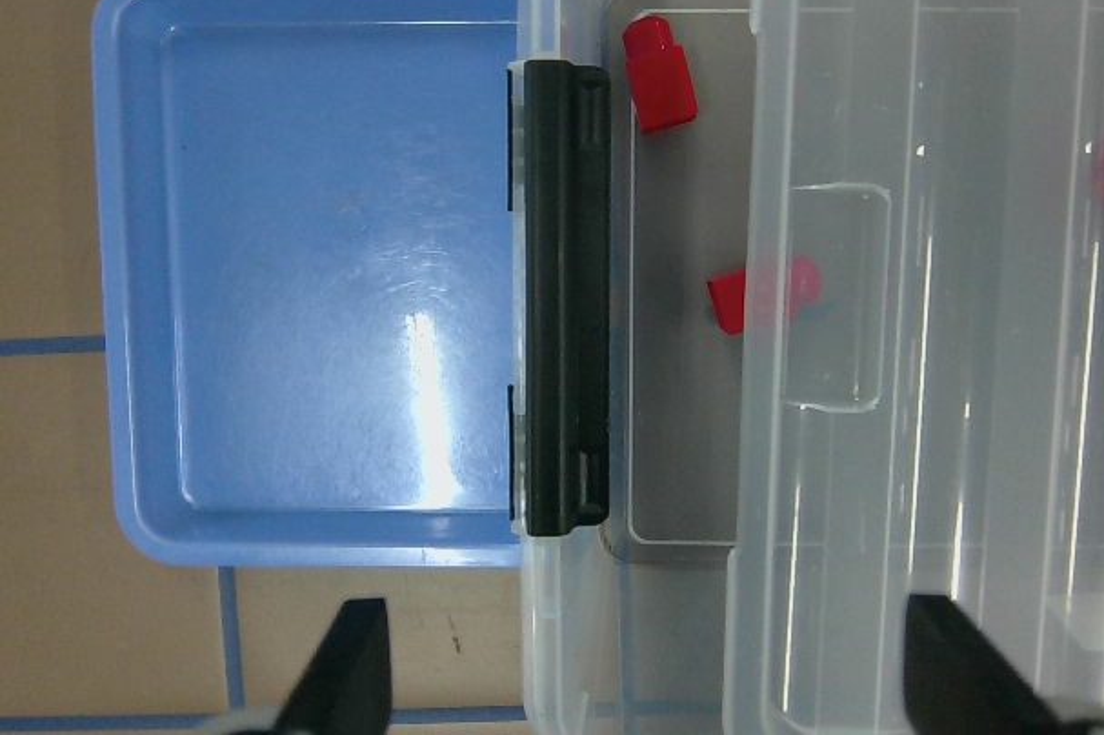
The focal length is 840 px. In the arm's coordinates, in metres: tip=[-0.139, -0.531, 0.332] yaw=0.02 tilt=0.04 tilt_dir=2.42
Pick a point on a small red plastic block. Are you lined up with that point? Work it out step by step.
Small red plastic block: at (657, 60)
Where the gripper would land: (625, 357)
Error right in the picture ≈ 0.016 m
Error up in the picture ≈ 0.160 m
Picture right, in the arm's axes = (cos(yaw), sin(yaw)) = (cos(0.02), sin(0.02)) = (1.000, 0.020)
Picture up, in the arm's axes = (-sin(yaw), cos(yaw)) = (-0.020, 1.000)
Move = error right * picture right + error up * picture up = 0.016 * (1.000, 0.020) + 0.160 * (-0.020, 1.000) = (0.013, 0.160) m
Target = tip + move = (-0.139, -0.531) + (0.013, 0.160) = (-0.126, -0.371) m
Length of the move = sqrt(0.013^2 + 0.160^2) = 0.161 m
Lined up (within 0.02 m)? 0.161 >= 0.02, so no
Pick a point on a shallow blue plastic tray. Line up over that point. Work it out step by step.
Shallow blue plastic tray: at (304, 221)
Where the gripper would land: (625, 357)
Error right in the picture ≈ -0.185 m
Error up in the picture ≈ 0.080 m
Picture right, in the arm's axes = (cos(yaw), sin(yaw)) = (cos(0.02), sin(0.02)) = (1.000, 0.020)
Picture up, in the arm's axes = (-sin(yaw), cos(yaw)) = (-0.020, 1.000)
Move = error right * picture right + error up * picture up = -0.185 * (1.000, 0.020) + 0.080 * (-0.020, 1.000) = (-0.187, 0.076) m
Target = tip + move = (-0.139, -0.531) + (-0.187, 0.076) = (-0.326, -0.455) m
Length of the move = sqrt((-0.187)^2 + 0.076^2) = 0.202 m
Already lined up (within 0.02 m)? 0.202 >= 0.02, so no
